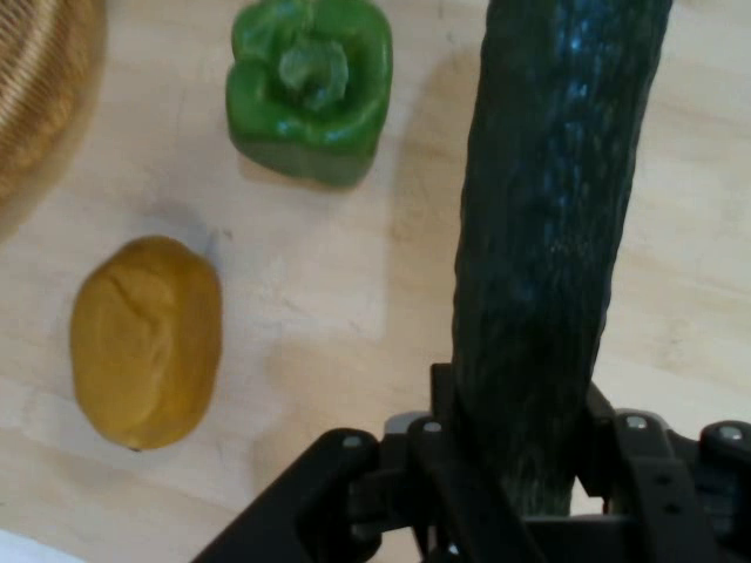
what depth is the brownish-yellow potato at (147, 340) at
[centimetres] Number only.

29

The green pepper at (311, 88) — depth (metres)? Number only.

0.28

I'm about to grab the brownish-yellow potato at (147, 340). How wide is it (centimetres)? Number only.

7

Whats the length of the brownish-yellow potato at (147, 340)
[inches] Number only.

4

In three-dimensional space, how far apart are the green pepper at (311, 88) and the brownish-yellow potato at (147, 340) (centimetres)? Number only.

12

